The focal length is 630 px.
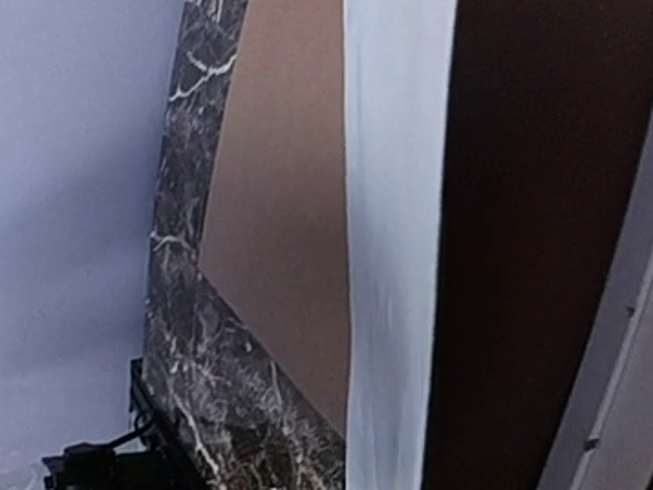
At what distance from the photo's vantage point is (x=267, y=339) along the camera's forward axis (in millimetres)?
456

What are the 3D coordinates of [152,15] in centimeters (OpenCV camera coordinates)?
(-21.8, -27.9, 71.7)

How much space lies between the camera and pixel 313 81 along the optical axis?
0.411m

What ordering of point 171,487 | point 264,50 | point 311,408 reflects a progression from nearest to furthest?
point 311,408
point 264,50
point 171,487

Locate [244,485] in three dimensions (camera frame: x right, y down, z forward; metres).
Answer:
(-0.073, 0.201, 0.500)

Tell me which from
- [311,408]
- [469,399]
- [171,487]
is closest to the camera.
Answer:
[469,399]

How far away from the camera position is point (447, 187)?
0.294 meters

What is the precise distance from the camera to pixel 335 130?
38.4 cm

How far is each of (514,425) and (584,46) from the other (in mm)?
160

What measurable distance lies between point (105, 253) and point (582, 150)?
2.154 ft

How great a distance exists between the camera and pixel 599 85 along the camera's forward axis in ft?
0.722

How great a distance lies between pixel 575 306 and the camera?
0.746ft

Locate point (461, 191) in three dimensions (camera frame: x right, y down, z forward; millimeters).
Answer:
(63, -25, 285)

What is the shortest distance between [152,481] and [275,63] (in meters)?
0.442

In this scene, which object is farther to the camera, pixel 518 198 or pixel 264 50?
pixel 264 50

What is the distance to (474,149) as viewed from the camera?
11.00 inches

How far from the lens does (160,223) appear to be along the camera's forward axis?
0.707 metres

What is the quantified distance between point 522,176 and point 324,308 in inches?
6.82

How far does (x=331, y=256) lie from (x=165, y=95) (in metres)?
0.462

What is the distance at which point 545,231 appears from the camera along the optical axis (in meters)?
0.241

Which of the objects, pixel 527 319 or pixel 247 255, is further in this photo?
pixel 247 255

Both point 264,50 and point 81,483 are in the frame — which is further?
point 81,483

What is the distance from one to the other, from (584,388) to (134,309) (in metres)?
0.677
